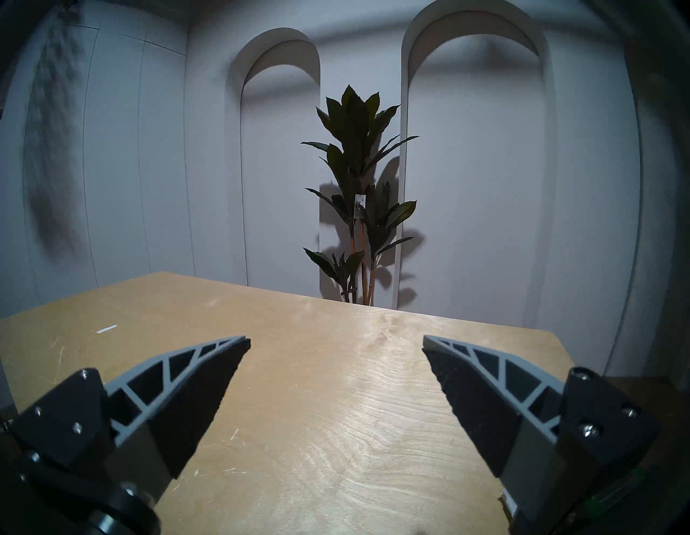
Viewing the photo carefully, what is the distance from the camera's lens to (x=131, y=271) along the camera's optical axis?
168.9 centimetres

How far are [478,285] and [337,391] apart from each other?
148.8 centimetres

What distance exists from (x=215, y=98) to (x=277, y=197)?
87.3 cm

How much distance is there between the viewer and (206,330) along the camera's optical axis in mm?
498

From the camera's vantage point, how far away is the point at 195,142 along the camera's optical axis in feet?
6.29

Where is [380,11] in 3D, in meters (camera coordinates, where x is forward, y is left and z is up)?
(1.256, -0.236, 1.451)

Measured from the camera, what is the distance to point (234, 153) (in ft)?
6.44

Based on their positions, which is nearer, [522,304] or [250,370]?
[250,370]

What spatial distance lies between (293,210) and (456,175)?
1.13 metres

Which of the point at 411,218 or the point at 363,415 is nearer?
the point at 363,415

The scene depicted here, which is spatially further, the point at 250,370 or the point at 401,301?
the point at 401,301

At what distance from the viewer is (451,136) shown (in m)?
1.45

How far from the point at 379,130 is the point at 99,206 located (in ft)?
5.74

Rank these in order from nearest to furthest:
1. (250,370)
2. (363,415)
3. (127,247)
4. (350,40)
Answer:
(363,415)
(250,370)
(350,40)
(127,247)

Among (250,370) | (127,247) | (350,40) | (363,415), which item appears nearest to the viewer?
(363,415)

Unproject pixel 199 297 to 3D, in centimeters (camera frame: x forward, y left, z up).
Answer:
(66.9, 36.8, -8.3)

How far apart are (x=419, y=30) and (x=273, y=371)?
192.1cm

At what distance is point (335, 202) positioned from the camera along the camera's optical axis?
1492 millimetres

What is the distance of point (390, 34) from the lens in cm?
127.1

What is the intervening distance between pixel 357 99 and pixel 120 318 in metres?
1.18

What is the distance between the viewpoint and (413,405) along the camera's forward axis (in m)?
0.31

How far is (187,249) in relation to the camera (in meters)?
2.12

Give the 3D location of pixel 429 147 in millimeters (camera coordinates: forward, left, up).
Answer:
(1512, -542, 703)
